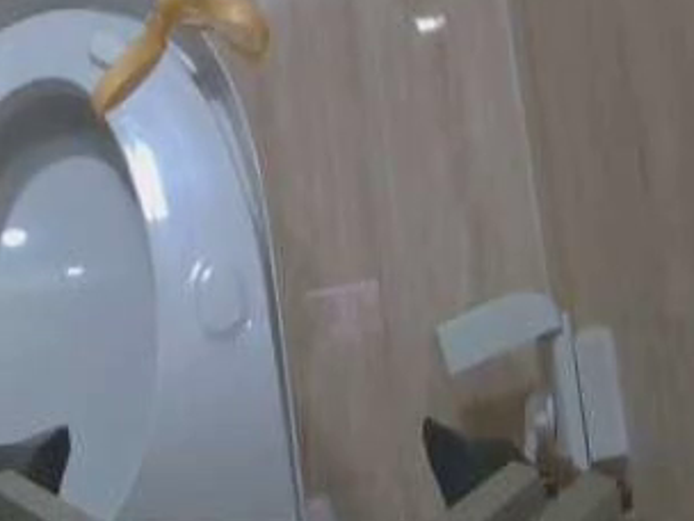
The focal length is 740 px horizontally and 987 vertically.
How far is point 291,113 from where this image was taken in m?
0.91

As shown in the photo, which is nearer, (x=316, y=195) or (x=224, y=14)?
(x=224, y=14)

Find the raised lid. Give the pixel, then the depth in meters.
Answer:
(55,323), 0.579 meters

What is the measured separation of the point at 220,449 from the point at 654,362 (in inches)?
14.90

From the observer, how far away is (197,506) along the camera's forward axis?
477 mm

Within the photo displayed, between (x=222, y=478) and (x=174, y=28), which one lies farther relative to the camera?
(x=174, y=28)

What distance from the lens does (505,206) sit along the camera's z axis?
0.90 m

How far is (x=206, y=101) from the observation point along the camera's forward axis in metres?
0.58

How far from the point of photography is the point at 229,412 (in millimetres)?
484

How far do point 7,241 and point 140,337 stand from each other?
0.14 m

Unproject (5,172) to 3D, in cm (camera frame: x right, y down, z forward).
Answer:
(-29.6, -5.7, 59.9)

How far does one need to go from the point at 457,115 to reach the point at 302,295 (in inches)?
9.73

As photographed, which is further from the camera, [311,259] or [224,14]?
[311,259]

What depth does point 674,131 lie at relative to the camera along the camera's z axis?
58.7 cm

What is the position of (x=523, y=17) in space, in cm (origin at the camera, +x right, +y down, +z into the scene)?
(19.6, -20.9, 87.9)

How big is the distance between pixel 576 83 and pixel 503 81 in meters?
0.17

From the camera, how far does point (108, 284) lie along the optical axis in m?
0.58

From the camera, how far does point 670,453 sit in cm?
64.6
